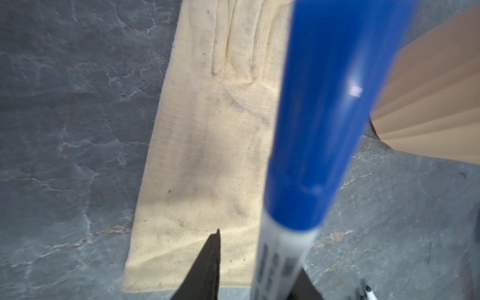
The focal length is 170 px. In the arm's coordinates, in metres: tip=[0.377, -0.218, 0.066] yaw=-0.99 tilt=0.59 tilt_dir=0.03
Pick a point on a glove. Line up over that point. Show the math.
Glove: pixel (207, 155)
Spot straight below the gripper: (223, 216)
Offset right in the image ≈ -0.013 m
Offset up in the image ≈ 0.046 m
Image right, in the arm's axes = (cos(yaw), sin(yaw)) = (cos(-0.99), sin(-0.99)) = (0.549, -0.836)
Image up, in the arm's axes = (-sin(yaw), cos(yaw)) = (0.836, 0.549)
Move = offset right × image right + offset up × image up = -0.013 × (0.549, -0.836) + 0.046 × (0.836, 0.549) = (0.031, 0.036) m
Goal = tip + move = (0.377, -0.218) + (0.031, 0.036) = (0.408, -0.182) m
Distance to move = √(0.031² + 0.036²) = 0.048 m
Lined up before moving (within 0.02 m)? 0.048 ≥ 0.02, so no
